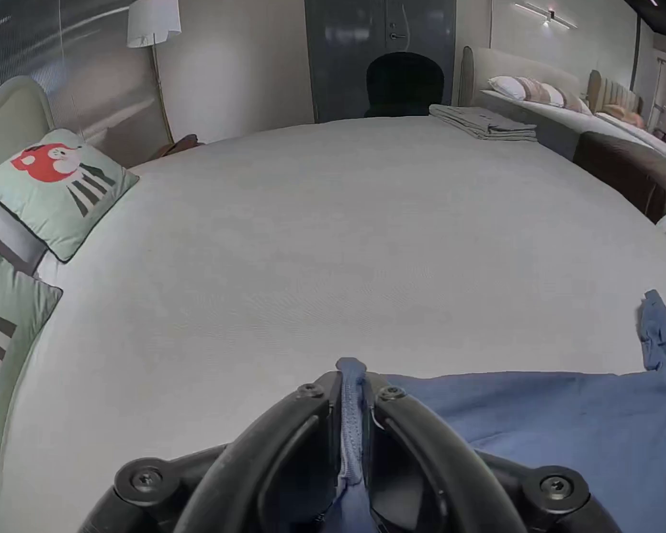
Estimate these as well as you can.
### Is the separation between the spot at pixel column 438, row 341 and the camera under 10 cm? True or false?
false

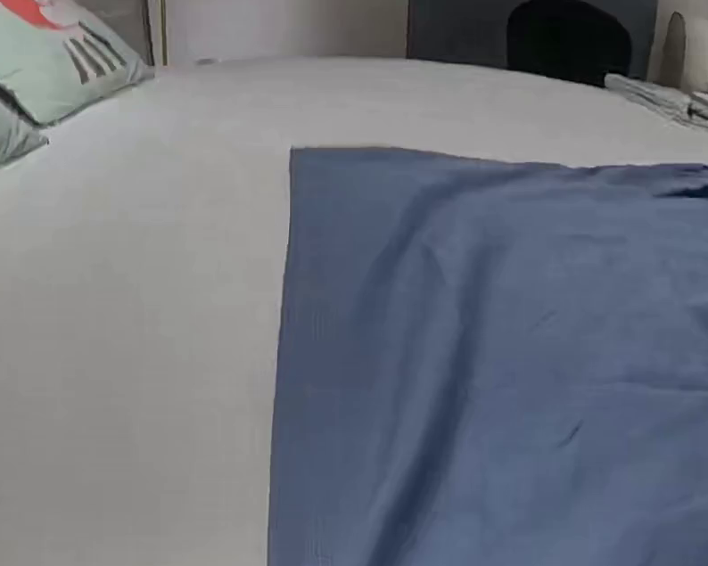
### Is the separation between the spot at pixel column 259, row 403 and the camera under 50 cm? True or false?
true

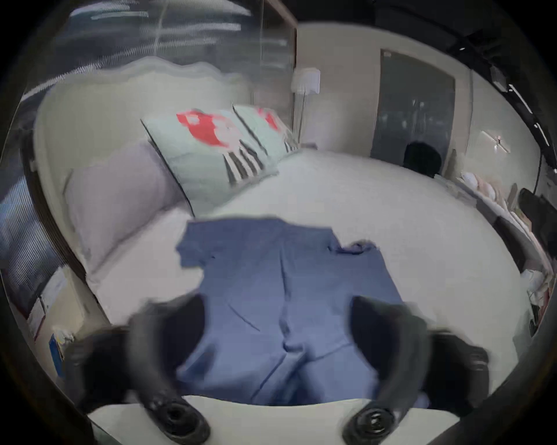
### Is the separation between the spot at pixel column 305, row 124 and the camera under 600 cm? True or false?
true

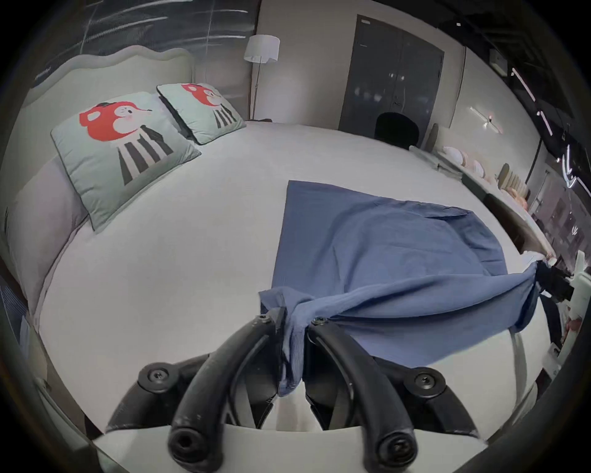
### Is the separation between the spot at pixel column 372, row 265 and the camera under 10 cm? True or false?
false

